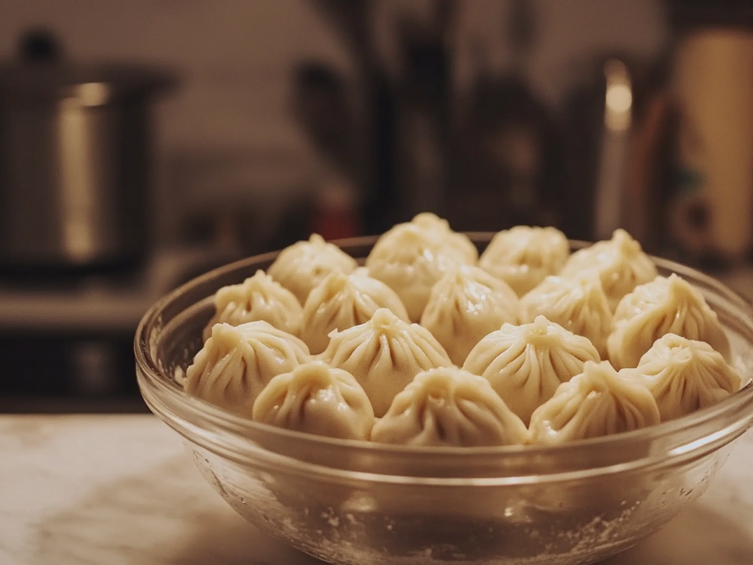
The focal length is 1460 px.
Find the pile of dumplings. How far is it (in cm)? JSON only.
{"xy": [462, 342], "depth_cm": 61.5}
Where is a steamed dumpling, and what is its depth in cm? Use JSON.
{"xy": [449, 414], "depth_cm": 51.5}
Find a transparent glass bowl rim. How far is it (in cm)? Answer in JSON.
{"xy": [235, 423], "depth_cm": 51.3}
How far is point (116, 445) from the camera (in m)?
0.667
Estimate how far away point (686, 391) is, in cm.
54.8
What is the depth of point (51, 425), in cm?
68.5
